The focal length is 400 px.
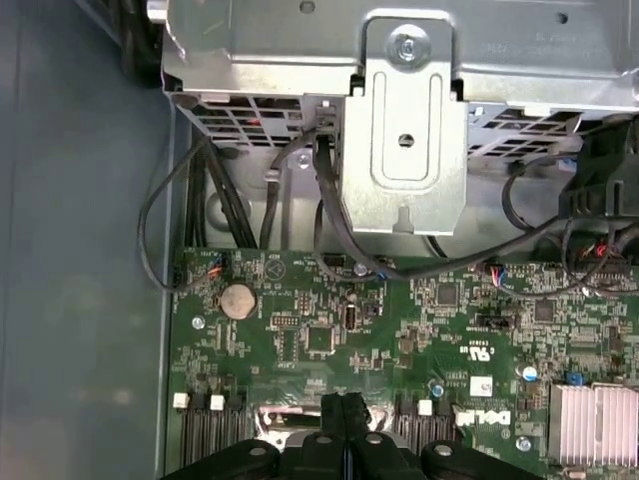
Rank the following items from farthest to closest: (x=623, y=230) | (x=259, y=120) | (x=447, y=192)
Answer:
1. (x=623, y=230)
2. (x=259, y=120)
3. (x=447, y=192)

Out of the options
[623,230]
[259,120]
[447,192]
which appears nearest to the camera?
[447,192]

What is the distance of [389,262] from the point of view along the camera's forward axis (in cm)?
23.5

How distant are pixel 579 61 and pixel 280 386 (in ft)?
0.704

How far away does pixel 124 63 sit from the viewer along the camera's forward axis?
0.164 m

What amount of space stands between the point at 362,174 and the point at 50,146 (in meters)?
0.108

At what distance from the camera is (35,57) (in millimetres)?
122

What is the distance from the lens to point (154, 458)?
0.728 ft

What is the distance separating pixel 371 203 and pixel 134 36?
0.368ft

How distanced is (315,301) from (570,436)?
0.164 m

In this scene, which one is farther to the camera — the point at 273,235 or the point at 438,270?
the point at 273,235

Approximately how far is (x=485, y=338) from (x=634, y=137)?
12.7cm

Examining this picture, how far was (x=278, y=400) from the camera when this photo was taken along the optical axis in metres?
0.233

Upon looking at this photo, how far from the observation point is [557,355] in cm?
23.3

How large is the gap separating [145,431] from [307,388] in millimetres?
90

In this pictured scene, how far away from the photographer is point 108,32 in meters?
0.160

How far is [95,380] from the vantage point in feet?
0.526

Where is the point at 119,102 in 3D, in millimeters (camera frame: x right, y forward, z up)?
(-86, 171, 62)

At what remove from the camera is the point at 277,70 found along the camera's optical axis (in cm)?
15.6

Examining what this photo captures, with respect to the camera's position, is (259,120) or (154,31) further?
(259,120)

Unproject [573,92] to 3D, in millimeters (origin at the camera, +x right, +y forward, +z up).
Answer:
(102, 156, 60)

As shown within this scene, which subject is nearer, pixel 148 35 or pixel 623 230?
pixel 148 35

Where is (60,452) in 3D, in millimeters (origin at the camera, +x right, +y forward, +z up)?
(-92, 139, -74)
